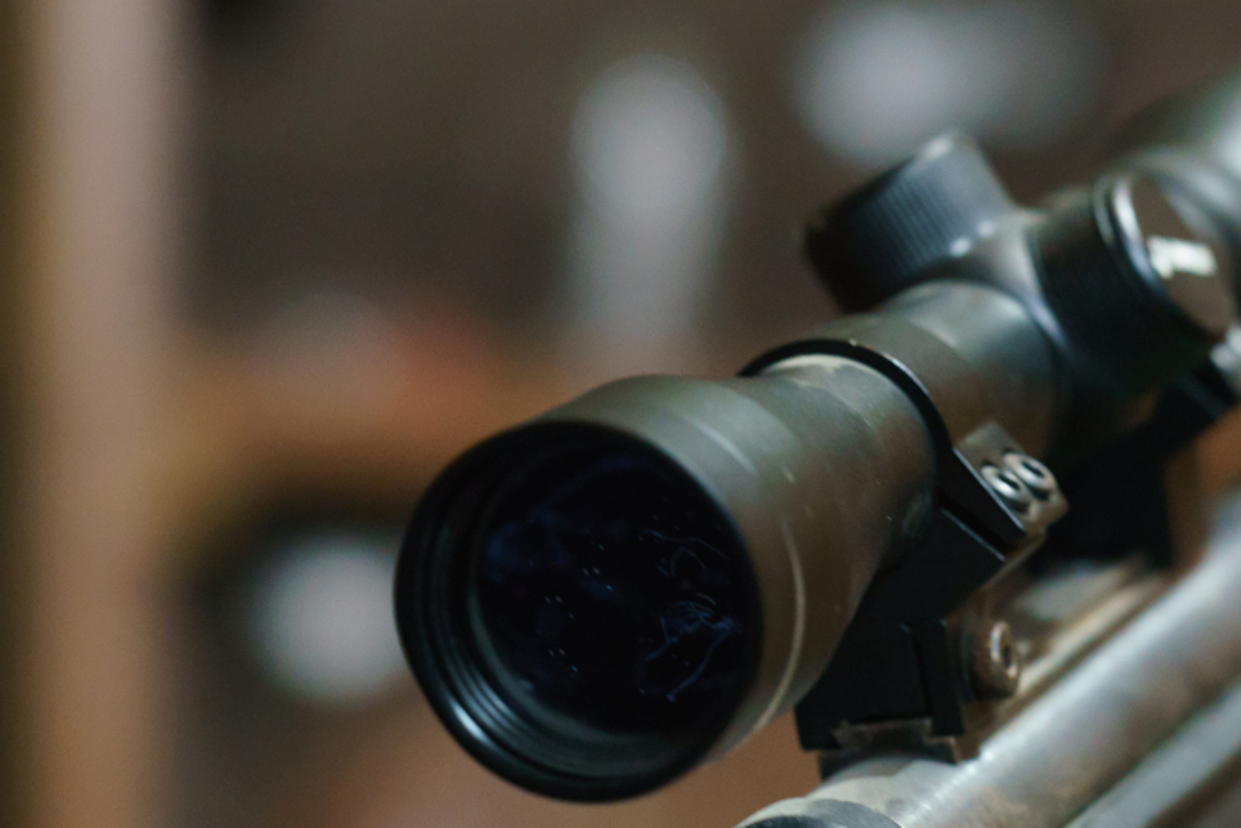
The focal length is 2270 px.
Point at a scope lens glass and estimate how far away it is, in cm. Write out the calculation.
Position in the image: (613, 606)
Opposite edges: (568, 443), (663, 756)
Size in pixels = √((663 − 568)² + (756 − 443)²) = 327 px
Physical size ≈ 3.5 cm
Depth = focal length × physical size ÷ size in pixels = 2270 × 3.5 ÷ 327 = 24.3 cm
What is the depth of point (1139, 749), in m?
0.309
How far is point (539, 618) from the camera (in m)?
0.243
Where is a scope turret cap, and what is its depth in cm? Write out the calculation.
Position in the image: (1135, 278)
Opposite edges: (1071, 194), (1196, 361)
Size in pixels = √((1196 − 1071)² + (361 − 194)²) = 209 px
Physical size ≈ 2.8 cm
Depth = focal length × physical size ÷ size in pixels = 2270 × 2.8 ÷ 209 = 30.4 cm
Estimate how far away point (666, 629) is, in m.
0.243
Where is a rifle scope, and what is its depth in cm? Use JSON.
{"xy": [889, 426], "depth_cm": 26.4}
